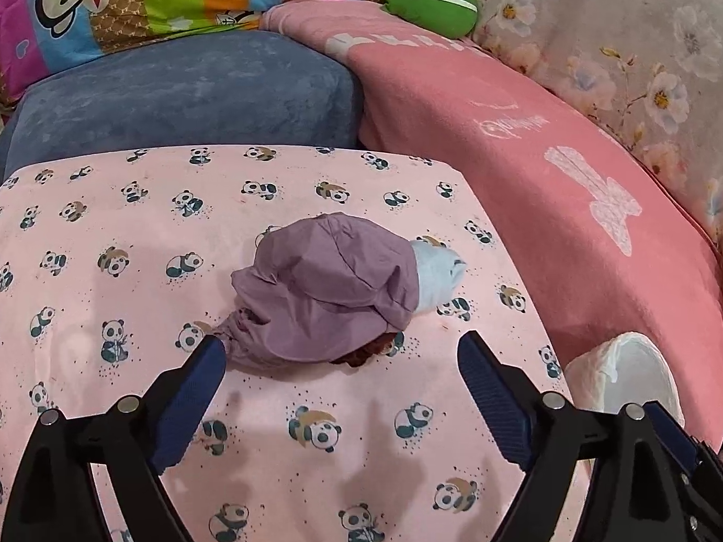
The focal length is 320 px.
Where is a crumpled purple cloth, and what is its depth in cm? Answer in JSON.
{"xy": [330, 297], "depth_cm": 18.7}
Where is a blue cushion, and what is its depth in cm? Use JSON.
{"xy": [189, 99], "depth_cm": 44.0}
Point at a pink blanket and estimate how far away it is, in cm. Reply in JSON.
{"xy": [571, 198], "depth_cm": 37.3}
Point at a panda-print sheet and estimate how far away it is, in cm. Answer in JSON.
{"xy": [89, 324], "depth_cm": 19.2}
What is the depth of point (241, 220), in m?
0.28
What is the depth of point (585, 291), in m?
0.36
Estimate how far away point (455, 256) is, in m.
0.26
